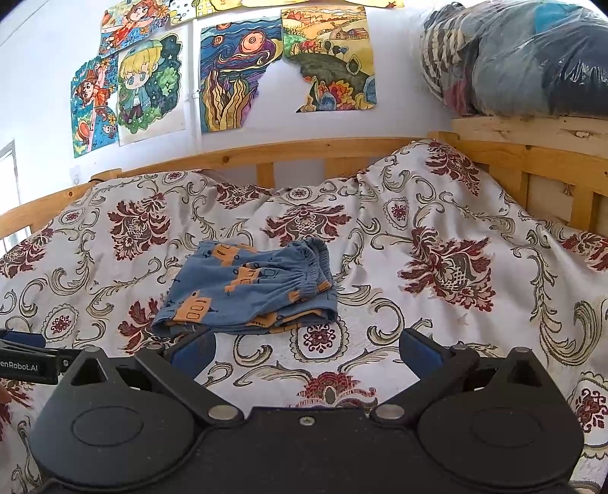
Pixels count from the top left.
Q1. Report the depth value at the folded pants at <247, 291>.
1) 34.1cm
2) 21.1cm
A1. 1

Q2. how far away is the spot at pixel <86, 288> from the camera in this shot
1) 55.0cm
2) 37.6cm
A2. 2

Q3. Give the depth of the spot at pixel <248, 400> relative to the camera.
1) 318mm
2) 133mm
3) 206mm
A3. 3

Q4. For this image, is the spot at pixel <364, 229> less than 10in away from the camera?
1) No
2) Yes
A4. 1

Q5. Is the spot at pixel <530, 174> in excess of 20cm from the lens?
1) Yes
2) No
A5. 1

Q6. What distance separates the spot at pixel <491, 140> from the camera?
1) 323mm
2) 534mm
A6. 2

